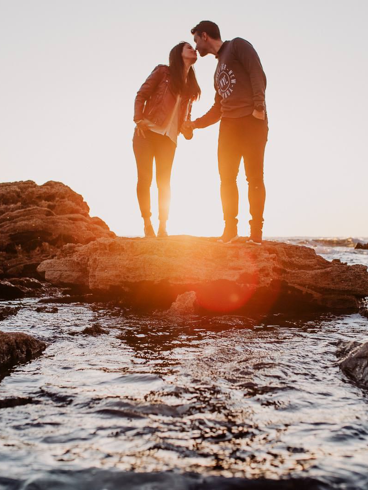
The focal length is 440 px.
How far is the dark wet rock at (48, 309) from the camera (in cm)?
710.2
